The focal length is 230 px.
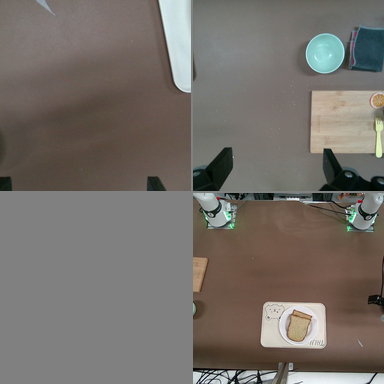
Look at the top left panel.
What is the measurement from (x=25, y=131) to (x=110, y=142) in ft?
0.551

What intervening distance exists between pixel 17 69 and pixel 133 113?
0.235 m

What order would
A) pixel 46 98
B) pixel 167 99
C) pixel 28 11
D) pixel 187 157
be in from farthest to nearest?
1. pixel 187 157
2. pixel 167 99
3. pixel 46 98
4. pixel 28 11

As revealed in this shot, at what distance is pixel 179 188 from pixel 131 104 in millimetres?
223

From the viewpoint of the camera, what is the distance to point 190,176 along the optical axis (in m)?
0.498

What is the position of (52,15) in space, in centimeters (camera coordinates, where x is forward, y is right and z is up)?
(40.2, -7.5, 14.1)

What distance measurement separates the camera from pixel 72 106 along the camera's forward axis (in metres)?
0.438

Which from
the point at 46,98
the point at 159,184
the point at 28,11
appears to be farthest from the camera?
the point at 46,98

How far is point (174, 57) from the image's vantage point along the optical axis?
0.443m

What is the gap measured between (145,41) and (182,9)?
9.1 cm

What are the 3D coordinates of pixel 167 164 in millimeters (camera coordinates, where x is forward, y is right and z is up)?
(487, 154, -147)

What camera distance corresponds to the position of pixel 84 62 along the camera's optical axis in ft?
1.391

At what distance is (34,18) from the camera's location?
39.9cm

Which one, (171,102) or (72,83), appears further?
(171,102)

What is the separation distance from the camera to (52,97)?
0.430m

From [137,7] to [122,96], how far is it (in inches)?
6.55

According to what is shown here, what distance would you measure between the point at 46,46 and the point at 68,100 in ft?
0.353

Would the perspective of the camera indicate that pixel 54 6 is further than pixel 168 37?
No

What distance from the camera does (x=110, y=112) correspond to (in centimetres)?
45.0

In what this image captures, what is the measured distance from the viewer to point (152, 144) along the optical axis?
0.474m

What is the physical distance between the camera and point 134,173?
48.2cm

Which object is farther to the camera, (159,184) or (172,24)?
(172,24)

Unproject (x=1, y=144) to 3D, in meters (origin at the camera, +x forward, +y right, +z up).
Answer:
(0.435, -0.180, -0.093)
